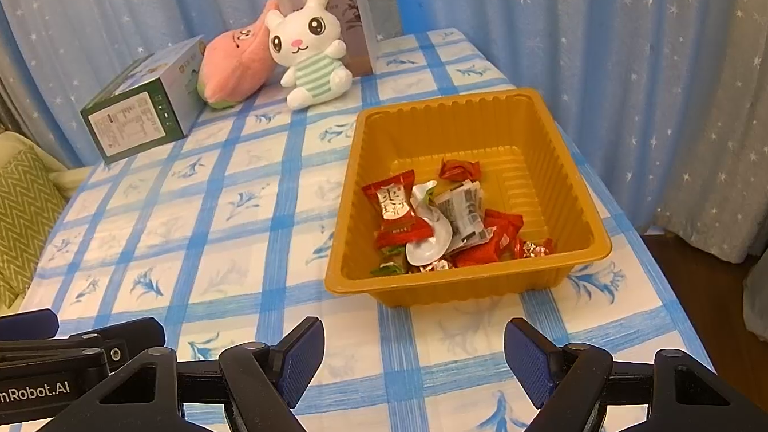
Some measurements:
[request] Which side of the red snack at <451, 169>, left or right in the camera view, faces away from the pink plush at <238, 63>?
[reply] right
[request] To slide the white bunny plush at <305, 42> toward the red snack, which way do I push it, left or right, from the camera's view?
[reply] right
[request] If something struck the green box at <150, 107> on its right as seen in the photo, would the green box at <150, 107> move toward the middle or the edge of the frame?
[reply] the edge
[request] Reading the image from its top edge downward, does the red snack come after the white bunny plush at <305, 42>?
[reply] yes
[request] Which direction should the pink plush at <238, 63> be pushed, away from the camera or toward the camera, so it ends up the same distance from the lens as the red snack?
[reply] toward the camera
